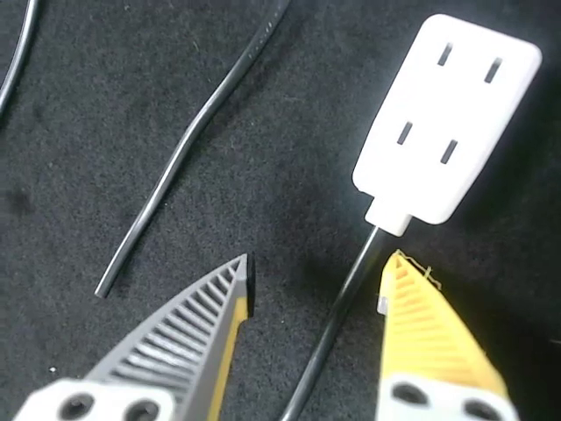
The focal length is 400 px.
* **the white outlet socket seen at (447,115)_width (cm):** 3.0
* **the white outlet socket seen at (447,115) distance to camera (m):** 0.103
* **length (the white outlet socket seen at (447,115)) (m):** 0.048
